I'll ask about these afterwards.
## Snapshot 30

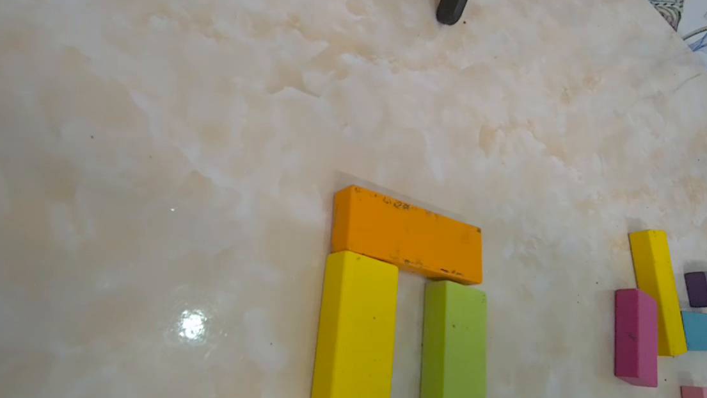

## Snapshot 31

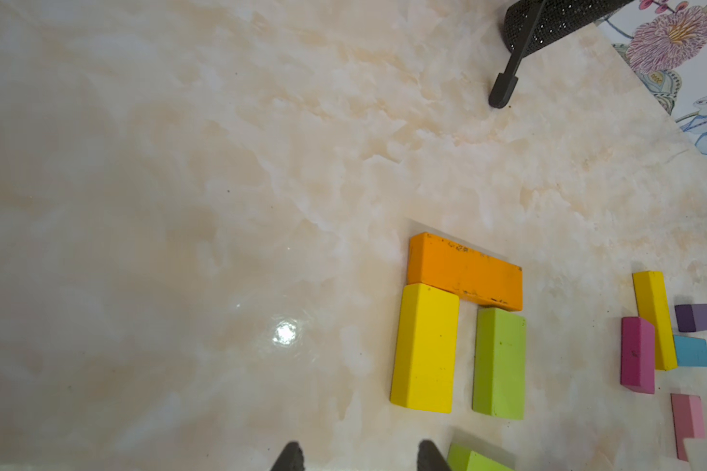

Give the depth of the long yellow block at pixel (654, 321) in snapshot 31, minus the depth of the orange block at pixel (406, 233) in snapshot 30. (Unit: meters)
0.117 meters
